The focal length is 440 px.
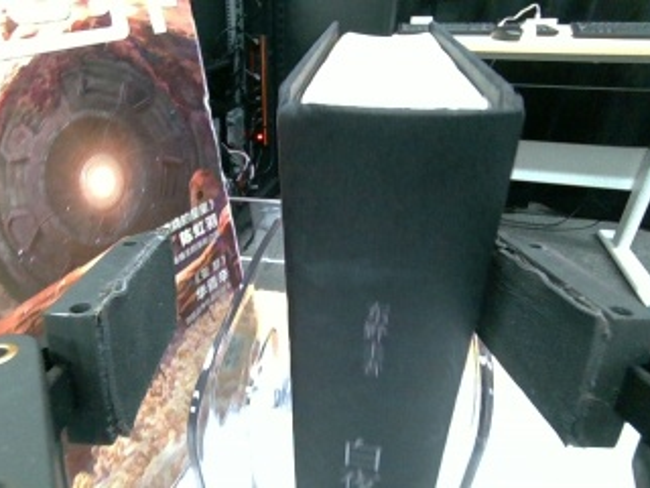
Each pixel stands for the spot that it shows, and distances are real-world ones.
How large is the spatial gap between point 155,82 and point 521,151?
170.7cm

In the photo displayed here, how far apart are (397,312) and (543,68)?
1784mm

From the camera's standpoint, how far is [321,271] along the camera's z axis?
8.1 cm

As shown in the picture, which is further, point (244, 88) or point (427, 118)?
point (244, 88)

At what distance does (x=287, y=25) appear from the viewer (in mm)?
1595

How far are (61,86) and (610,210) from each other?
7.141ft

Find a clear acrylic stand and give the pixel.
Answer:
[236, 336]

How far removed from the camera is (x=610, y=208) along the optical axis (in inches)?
75.32

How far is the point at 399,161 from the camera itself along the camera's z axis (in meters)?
0.071

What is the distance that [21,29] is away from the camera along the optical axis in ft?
0.441

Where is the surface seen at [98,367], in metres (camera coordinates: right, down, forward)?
(-0.035, 0.019, 0.065)

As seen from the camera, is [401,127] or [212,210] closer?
[401,127]

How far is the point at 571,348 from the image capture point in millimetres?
70

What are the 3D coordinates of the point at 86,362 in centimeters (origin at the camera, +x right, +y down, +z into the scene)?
(-3.7, 1.8, 6.5)

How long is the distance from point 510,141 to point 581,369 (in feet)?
0.119

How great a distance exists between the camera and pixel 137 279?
77mm

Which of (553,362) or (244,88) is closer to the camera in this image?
(553,362)

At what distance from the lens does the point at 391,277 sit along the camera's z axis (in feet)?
0.265
